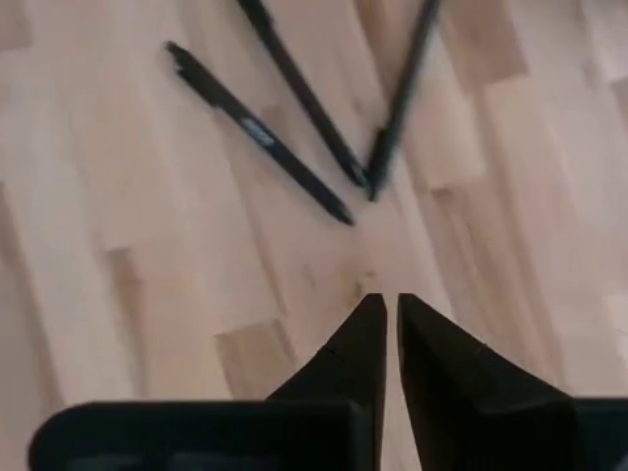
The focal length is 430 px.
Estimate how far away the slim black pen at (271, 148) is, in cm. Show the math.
Physical span: about 14.2 cm
Endpoints: (166, 47), (350, 224)
Span in the image = sqrt((350 - 166)^2 + (224 - 47)^2) = 255 px
Distance from the camera = focal length * physical span / span in the image = 430 * 14.2 / 255 = 23.9 cm
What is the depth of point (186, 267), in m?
0.234
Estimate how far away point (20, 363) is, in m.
0.228
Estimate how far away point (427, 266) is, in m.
0.239
